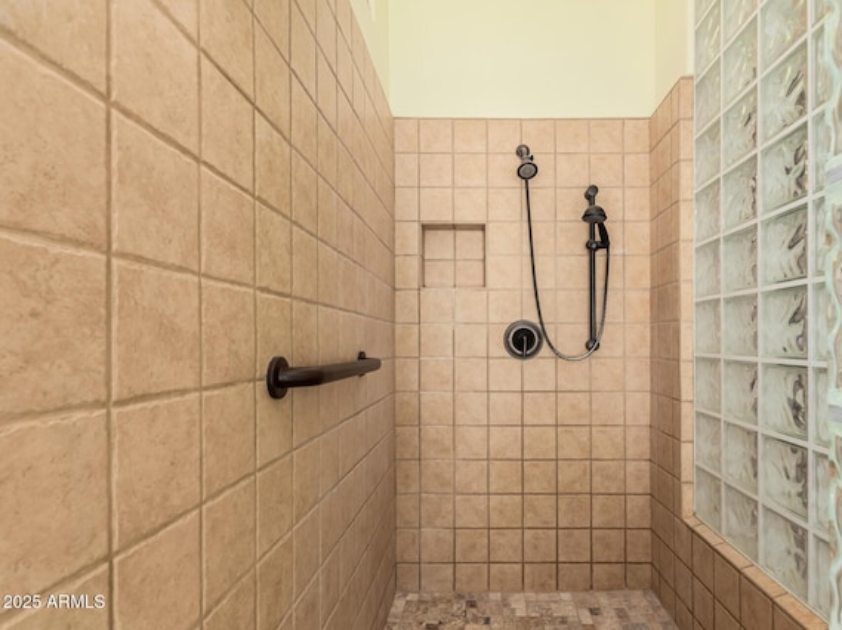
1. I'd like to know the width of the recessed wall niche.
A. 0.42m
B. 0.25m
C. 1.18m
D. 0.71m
B
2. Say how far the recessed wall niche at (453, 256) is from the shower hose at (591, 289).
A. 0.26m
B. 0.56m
B
